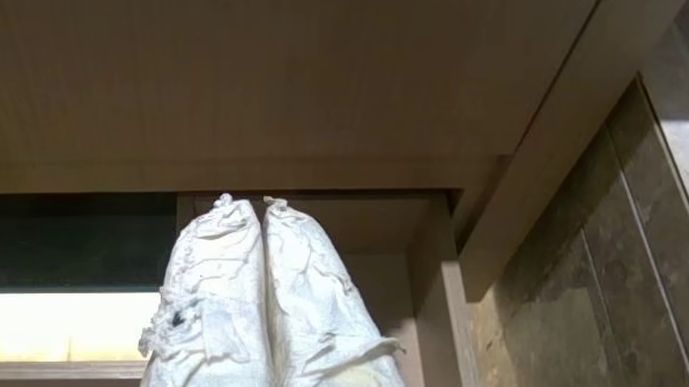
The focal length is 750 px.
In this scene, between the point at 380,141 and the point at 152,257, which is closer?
the point at 380,141

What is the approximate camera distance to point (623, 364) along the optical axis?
2.184 ft

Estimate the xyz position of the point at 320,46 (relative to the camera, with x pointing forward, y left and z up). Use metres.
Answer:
(0.552, 0.019, 0.104)

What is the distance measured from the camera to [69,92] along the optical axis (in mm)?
554

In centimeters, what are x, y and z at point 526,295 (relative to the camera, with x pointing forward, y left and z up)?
(84.3, -19.1, -11.1)

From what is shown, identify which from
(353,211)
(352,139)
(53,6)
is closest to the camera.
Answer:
(53,6)

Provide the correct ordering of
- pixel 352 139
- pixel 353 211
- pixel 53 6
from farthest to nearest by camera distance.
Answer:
pixel 353 211 → pixel 352 139 → pixel 53 6

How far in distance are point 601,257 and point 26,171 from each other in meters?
0.511

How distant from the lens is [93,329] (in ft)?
2.622

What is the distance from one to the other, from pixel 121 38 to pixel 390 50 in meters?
0.192

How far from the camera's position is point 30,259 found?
83.9cm

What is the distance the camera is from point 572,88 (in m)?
0.629

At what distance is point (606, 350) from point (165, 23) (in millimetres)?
465

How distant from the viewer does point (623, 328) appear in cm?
66.7

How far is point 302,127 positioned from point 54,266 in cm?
39.7

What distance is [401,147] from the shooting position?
26.02 inches

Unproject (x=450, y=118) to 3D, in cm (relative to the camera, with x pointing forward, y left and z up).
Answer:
(63.7, -8.2, 5.9)

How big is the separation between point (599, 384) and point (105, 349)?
49.4 cm

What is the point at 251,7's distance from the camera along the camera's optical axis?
51.2 centimetres

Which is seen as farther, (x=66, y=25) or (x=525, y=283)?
(x=525, y=283)

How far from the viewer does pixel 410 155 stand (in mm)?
672

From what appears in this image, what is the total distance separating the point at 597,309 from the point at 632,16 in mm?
261

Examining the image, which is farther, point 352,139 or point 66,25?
point 352,139
